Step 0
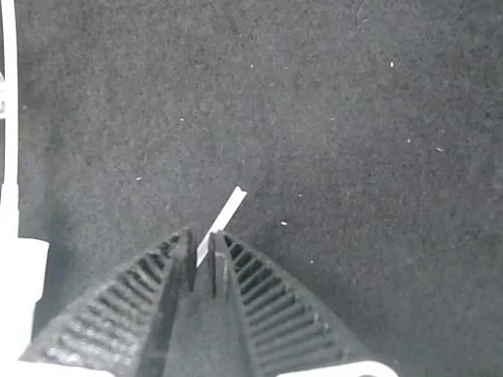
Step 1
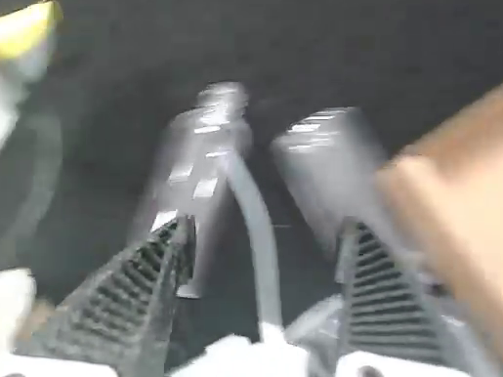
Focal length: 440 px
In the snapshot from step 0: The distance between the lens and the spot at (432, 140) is 13.7 cm.
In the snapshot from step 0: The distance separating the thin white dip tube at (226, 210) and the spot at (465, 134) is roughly 7.5 cm.
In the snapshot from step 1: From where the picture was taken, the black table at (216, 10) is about 26.6 cm away.
